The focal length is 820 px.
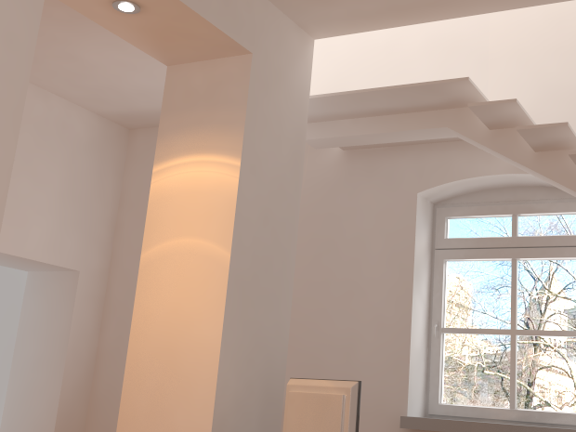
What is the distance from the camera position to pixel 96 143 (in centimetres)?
746

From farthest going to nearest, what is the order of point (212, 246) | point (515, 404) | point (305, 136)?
point (515, 404), point (305, 136), point (212, 246)

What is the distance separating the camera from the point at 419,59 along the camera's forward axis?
644 centimetres

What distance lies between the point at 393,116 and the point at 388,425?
218 centimetres

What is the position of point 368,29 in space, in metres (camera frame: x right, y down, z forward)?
(0.52, -1.21, 5.25)

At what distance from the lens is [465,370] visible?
7.84 metres

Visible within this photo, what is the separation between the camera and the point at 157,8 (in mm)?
4358

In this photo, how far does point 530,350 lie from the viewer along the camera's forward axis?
24.8 ft

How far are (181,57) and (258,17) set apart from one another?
526 millimetres

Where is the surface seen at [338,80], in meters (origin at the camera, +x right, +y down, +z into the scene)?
(0.42, -1.13, 6.79)

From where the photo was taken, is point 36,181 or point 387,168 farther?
point 36,181

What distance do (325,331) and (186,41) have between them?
2607mm

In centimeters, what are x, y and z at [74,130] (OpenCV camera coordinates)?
(-184, -75, 724)

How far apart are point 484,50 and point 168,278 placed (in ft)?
10.0

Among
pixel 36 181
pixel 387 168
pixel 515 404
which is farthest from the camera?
pixel 36 181

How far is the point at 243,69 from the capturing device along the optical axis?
4.82 meters

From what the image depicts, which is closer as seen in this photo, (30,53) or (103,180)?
(30,53)

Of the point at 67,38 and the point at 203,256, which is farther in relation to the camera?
the point at 67,38

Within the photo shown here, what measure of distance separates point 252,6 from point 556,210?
8.97 ft

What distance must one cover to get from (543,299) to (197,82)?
424cm

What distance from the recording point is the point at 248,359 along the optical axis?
4.68 meters

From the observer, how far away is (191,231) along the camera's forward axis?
4.73 m

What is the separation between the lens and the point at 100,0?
14.2ft
